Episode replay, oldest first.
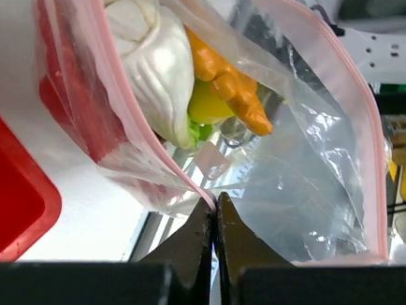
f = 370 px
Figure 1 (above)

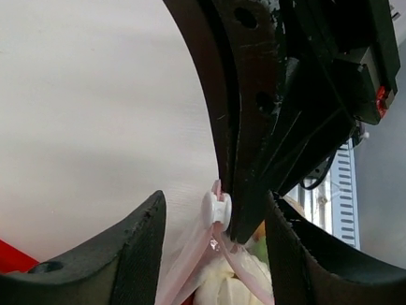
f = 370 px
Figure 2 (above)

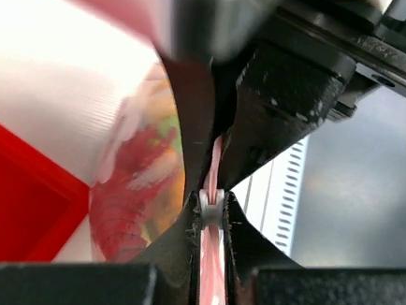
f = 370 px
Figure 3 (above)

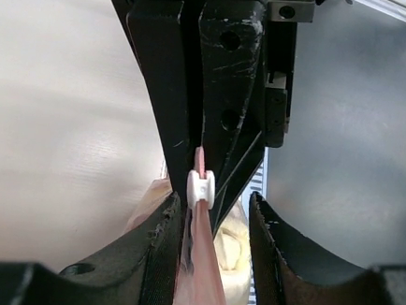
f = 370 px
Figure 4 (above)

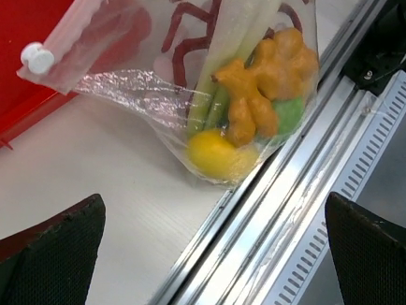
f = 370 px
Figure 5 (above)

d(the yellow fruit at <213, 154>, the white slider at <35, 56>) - 19 cm
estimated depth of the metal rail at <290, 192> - 49 cm
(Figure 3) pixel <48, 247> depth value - 40 cm
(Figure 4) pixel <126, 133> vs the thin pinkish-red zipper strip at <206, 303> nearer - the thin pinkish-red zipper strip at <206, 303>
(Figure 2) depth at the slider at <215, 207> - 15 cm
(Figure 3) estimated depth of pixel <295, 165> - 56 cm
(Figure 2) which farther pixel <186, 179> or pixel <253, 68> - pixel <186, 179>
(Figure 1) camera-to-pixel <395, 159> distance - 403 cm
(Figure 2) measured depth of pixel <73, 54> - 54 cm
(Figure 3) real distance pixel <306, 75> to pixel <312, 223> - 48 cm
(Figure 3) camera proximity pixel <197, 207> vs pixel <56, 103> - pixel <197, 207>
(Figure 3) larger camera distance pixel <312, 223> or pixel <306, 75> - pixel <312, 223>
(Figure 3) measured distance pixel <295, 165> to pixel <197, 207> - 46 cm
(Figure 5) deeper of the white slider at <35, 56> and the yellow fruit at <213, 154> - the yellow fruit
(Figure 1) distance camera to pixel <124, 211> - 40 cm
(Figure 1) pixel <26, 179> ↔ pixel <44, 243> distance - 11 cm
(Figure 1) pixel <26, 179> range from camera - 25 cm
